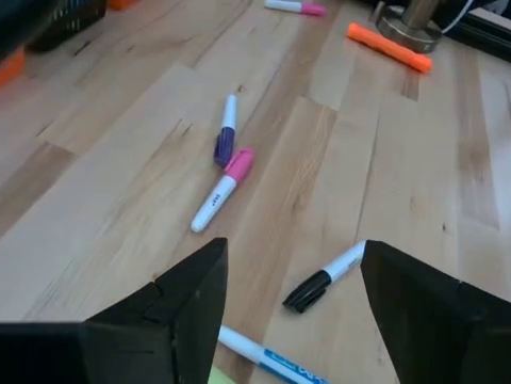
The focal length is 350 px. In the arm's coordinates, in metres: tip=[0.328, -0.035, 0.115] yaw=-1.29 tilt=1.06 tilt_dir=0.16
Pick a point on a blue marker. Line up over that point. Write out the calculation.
Blue marker: at (262, 356)
Going straight down, the gripper lands at: (243, 357)
Error right in the image ≈ 0.010 m
Error up in the image ≈ 0.000 m
Image right, in the arm's axes = (cos(yaw), sin(yaw)) = (cos(-1.29), sin(-1.29)) = (0.277, -0.961)
Image up, in the arm's axes = (-sin(yaw), cos(yaw)) = (0.961, 0.277)
Move = error right × image right + error up × image up = 0.010 × (0.277, -0.961) + 0.000 × (0.961, 0.277) = (0.003, -0.010) m
Goal = tip + move = (0.328, -0.035) + (0.003, -0.010) = (0.331, -0.045) m
Length of the move = √(0.003² + (-0.010)²) = 0.010 m
Lined up already (within 0.02 m)? 0.010 < 0.02, so yes
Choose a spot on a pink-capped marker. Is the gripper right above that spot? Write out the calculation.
Pink-capped marker: at (236, 170)
Going straight down, the gripper lands at: (243, 357)
Error right in the image ≈ -0.013 m
Error up in the image ≈ 0.135 m
Image right, in the arm's axes = (cos(yaw), sin(yaw)) = (cos(-1.29), sin(-1.29)) = (0.277, -0.961)
Image up, in the arm's axes = (-sin(yaw), cos(yaw)) = (0.961, 0.277)
Move = error right × image right + error up × image up = -0.013 × (0.277, -0.961) + 0.135 × (0.961, 0.277) = (0.126, 0.050) m
Goal = tip + move = (0.328, -0.035) + (0.126, 0.050) = (0.454, 0.015) m
Length of the move = √(0.126² + 0.050²) = 0.136 m
Lined up (within 0.02 m)? 0.136 ≥ 0.02, so no
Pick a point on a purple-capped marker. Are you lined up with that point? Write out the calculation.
Purple-capped marker: at (225, 144)
Going straight down, the gripper lands at: (243, 357)
Error right in the image ≈ -0.024 m
Error up in the image ≈ 0.162 m
Image right, in the arm's axes = (cos(yaw), sin(yaw)) = (cos(-1.29), sin(-1.29)) = (0.277, -0.961)
Image up, in the arm's axes = (-sin(yaw), cos(yaw)) = (0.961, 0.277)
Move = error right × image right + error up × image up = -0.024 × (0.277, -0.961) + 0.162 × (0.961, 0.277) = (0.149, 0.068) m
Goal = tip + move = (0.328, -0.035) + (0.149, 0.068) = (0.477, 0.033) m
Length of the move = √(0.149² + 0.068²) = 0.164 m
Lined up (within 0.02 m)? 0.164 ≥ 0.02, so no
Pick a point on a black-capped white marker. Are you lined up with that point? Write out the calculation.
Black-capped white marker: at (310, 291)
Going straight down, the gripper lands at: (243, 357)
Error right in the image ≈ 0.042 m
Error up in the image ≈ 0.042 m
Image right, in the arm's axes = (cos(yaw), sin(yaw)) = (cos(-1.29), sin(-1.29)) = (0.277, -0.961)
Image up, in the arm's axes = (-sin(yaw), cos(yaw)) = (0.961, 0.277)
Move = error right × image right + error up × image up = 0.042 × (0.277, -0.961) + 0.042 × (0.961, 0.277) = (0.052, -0.029) m
Goal = tip + move = (0.328, -0.035) + (0.052, -0.029) = (0.380, -0.064) m
Length of the move = √(0.052² + (-0.029)²) = 0.060 m
Lined up (within 0.02 m)? 0.060 ≥ 0.02, so no
